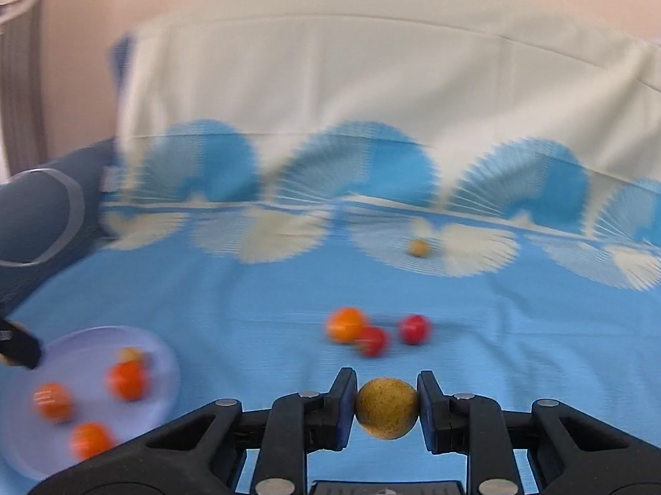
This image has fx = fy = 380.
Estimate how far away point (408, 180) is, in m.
0.564
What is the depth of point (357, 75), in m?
0.539
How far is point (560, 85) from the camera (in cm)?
53.4
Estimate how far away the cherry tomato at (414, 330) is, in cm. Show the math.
Actual size: about 3.1 cm
Edge pixels: (398, 330), (430, 330)
Size in the image = 430 - 398 = 32 px
Distance from the camera = focal length * actual size / size in the image = 380 * 3.1 / 32 = 36.8 cm
